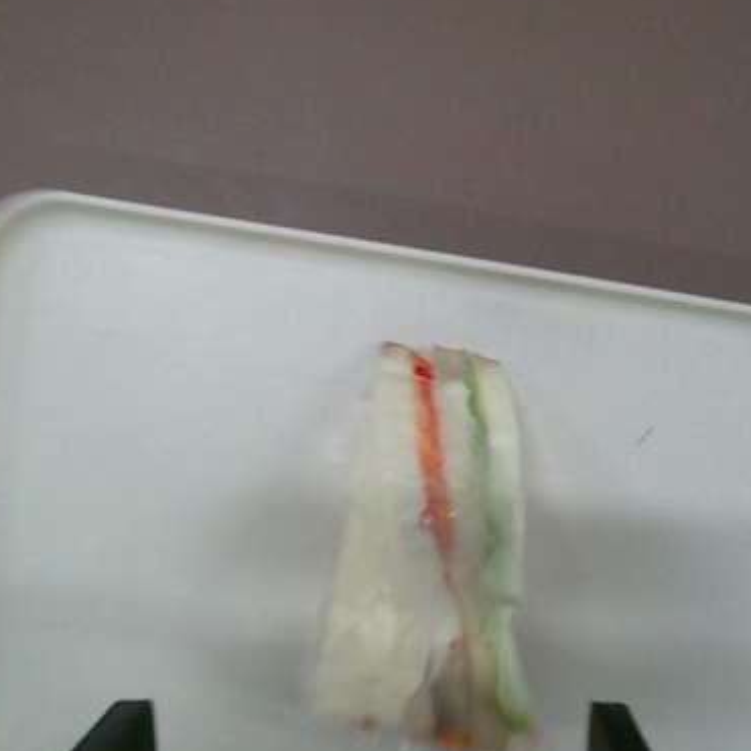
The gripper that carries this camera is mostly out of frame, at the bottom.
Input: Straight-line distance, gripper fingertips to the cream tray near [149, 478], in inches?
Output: 7 in away.
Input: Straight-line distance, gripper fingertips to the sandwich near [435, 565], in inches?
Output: 6 in away.
